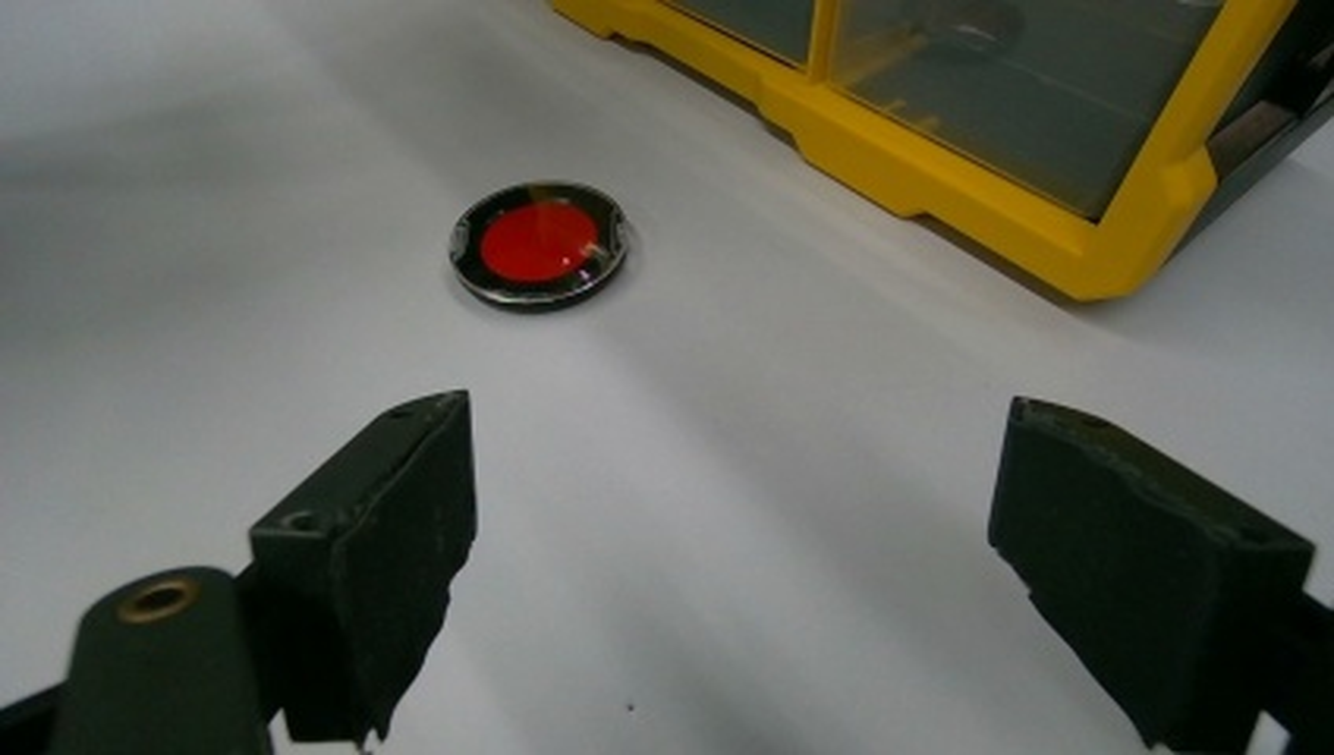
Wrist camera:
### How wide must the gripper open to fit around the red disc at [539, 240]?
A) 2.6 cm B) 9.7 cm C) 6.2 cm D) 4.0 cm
D

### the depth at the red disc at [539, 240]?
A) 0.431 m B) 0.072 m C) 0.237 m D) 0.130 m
C

